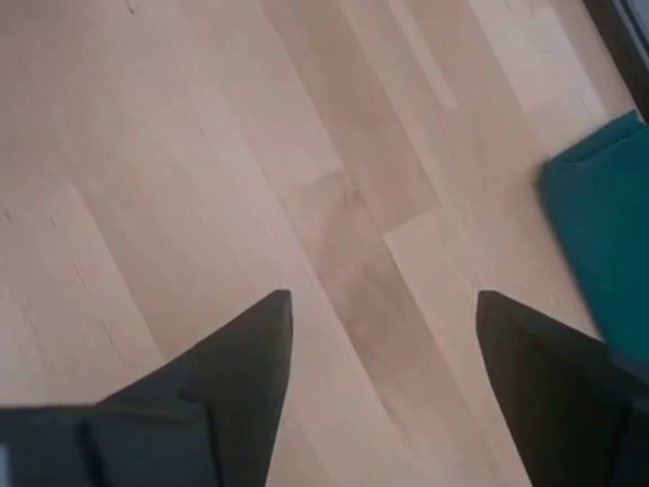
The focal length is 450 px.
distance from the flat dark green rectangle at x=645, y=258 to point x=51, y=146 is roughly 38.6 cm
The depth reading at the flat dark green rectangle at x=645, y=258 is 30.9 cm.
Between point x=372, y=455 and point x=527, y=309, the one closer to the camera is point x=527, y=309.
